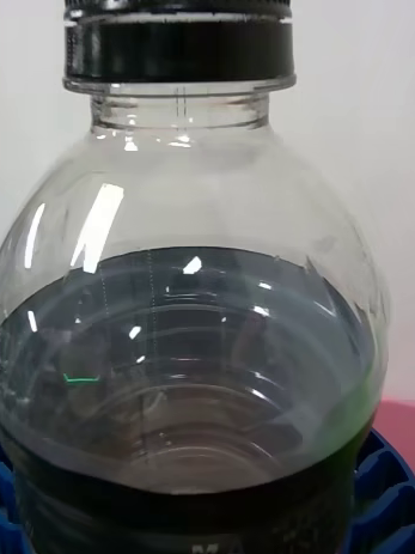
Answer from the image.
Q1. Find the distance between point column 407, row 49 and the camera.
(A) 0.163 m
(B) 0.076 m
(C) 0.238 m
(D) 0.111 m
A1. C

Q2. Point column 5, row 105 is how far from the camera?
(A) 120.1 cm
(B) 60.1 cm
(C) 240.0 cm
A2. B

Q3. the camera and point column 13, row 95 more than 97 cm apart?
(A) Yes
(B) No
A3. B

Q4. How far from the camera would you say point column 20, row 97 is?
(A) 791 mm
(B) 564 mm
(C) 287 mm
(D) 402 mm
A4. B

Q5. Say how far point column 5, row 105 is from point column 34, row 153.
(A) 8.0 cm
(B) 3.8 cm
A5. A

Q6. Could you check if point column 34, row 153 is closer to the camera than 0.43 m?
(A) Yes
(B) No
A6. B

